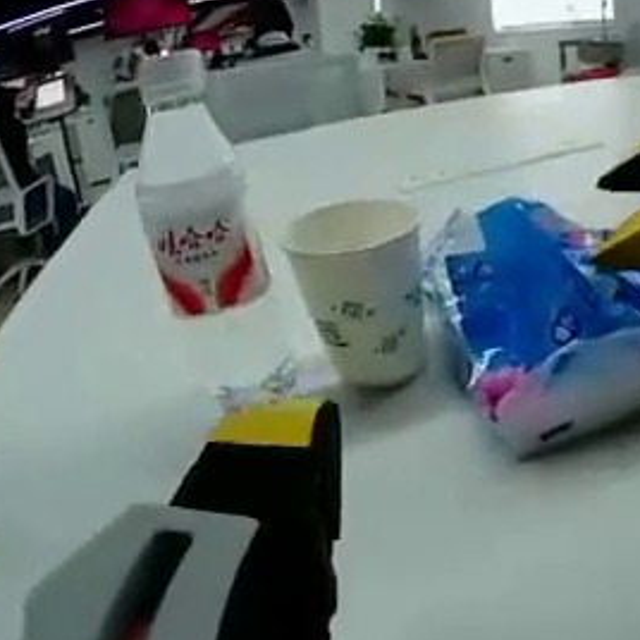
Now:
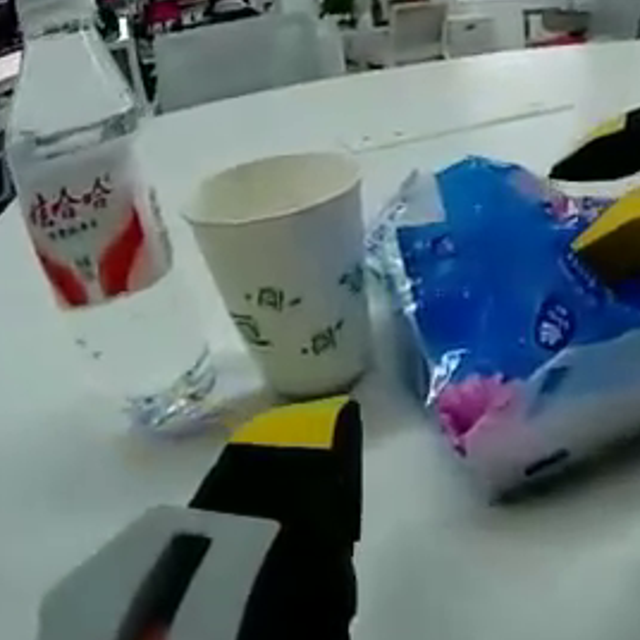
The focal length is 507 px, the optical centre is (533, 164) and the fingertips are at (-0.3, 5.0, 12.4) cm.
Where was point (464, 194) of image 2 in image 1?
[501, 229]
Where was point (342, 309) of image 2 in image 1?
[405, 319]
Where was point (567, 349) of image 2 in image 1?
[574, 341]
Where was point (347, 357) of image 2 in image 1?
[407, 356]
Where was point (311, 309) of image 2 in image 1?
[382, 318]
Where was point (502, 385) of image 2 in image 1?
[526, 372]
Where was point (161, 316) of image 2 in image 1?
[252, 325]
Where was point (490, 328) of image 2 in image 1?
[519, 332]
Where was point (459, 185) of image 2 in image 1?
[497, 222]
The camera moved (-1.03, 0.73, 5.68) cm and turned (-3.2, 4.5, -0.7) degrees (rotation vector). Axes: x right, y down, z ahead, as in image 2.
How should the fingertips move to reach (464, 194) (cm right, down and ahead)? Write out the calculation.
Match in image 1: (501, 229)
Lens distortion: small
Corrected for the turn = (501, 229) rotated by (3.2, -4.5, 0.7) degrees = (460, 200)
Disparity in y = 200 - 194 = 6 px, too small to triangulate
Depth by eye ≈ 21.0 cm
Right of the camera = (x - centre x) × depth / focal length = (464 - 533) × 21.0 / 507 = -2.9 cm
Down from the camera = (y - centre y) × depth / focal length = (194 - 164) × 21.0 / 507 = 1.2 cm
Offset = (right, down, depth) - fingertips = (-2.9, 1.2, 21.0) - (-0.3, 5.0, 12.4) = (-2.6, -3.8, 8.6) cm
Between the fingers? no
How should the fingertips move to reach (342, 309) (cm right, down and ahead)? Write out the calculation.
Match in image 1: (405, 319)
Lens distortion: too large to triangulate
Depth by eye ≈ 17.0 cm
Right of the camera ≈ -6.9 cm
Down from the camera ≈ 5.3 cm
Offset = (right, down, depth) - fingertips = (-6.9, 5.3, 17.0) - (-0.3, 5.0, 12.4) = (-6.6, 0.3, 4.6) cm
Between the fingers? no
